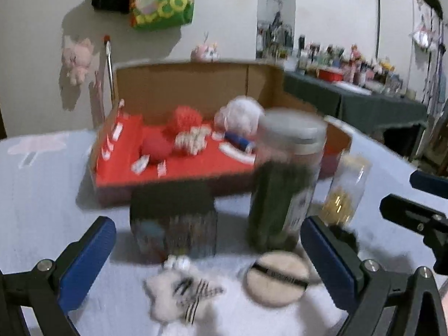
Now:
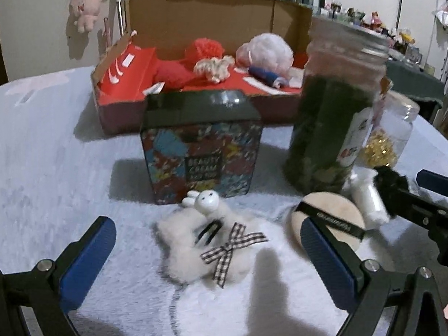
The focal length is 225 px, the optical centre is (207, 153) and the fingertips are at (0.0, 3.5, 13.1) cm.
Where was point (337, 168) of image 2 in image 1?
[285, 234]
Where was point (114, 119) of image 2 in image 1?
[108, 196]
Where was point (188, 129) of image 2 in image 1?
[163, 219]
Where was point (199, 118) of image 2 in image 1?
[171, 212]
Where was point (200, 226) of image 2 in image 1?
[176, 283]
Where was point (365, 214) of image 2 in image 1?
[310, 268]
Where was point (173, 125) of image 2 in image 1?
[152, 216]
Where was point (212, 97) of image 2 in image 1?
[181, 192]
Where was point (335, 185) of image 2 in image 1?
[288, 244]
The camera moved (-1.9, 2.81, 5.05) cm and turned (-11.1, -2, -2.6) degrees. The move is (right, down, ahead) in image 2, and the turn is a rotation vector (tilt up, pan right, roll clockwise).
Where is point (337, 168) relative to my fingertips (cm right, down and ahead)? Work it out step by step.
In image 1: (285, 234)
Lens distortion: too large to triangulate
Depth ≈ 13.9 cm
Right of the camera ≈ 9.1 cm
Down from the camera ≈ 1.0 cm
Offset = (right, down, depth) - fingertips = (9.1, 1.0, 13.9) - (0.0, 3.5, 13.1) = (9.1, -2.5, 0.8) cm
Between the fingers? no
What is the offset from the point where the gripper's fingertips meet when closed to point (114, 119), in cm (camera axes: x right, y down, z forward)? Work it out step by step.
In image 1: (108, 196)
Lens distortion: too large to triangulate
Depth ≈ 19.3 cm
Right of the camera ≈ -8.6 cm
Down from the camera ≈ -3.1 cm
Offset = (right, down, depth) - fingertips = (-8.6, -3.1, 19.3) - (0.0, 3.5, 13.1) = (-8.6, -6.6, 6.2) cm
Between the fingers? no
